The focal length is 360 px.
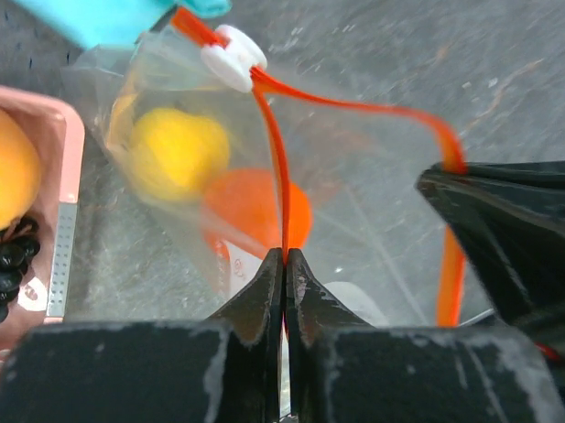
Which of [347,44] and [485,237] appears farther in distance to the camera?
[347,44]

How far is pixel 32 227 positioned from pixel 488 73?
53.8 cm

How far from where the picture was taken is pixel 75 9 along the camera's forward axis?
26.3cm

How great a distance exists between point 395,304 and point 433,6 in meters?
0.37

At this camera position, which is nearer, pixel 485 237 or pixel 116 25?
pixel 485 237

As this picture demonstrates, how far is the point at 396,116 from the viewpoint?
0.42 meters

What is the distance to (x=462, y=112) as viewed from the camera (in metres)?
0.45

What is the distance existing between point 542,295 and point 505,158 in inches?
17.09

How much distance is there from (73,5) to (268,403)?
1.020ft

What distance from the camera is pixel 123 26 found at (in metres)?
0.28

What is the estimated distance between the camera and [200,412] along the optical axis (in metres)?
0.03

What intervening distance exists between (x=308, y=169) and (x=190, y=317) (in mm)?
195

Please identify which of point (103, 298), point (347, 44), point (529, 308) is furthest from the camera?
point (347, 44)

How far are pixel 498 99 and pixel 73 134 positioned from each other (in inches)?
19.70

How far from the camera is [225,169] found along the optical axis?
1.134 feet

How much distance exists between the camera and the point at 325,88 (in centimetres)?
38.0

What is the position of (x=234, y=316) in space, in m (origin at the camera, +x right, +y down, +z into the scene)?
(-0.011, 0.024, 0.081)

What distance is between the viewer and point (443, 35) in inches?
16.72

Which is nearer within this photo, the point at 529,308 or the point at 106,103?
the point at 529,308

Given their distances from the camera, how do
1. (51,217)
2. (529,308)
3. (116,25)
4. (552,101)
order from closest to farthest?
(529,308)
(116,25)
(51,217)
(552,101)

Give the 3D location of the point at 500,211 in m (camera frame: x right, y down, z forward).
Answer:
(0.083, 0.000, 0.133)

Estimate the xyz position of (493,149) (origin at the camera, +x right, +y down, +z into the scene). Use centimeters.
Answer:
(29.0, -8.5, 48.0)

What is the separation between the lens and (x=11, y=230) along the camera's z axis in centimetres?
25.8
